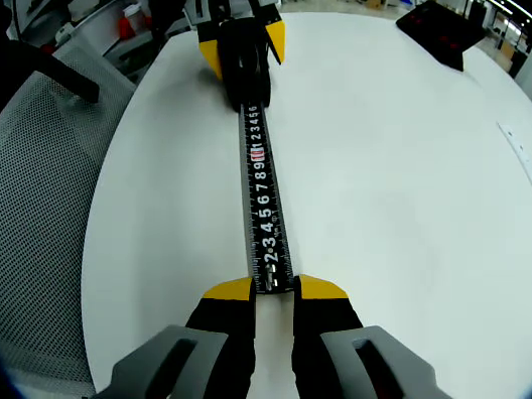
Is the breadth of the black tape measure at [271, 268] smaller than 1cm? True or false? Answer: false
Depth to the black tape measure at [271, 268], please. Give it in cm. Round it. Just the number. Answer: 12
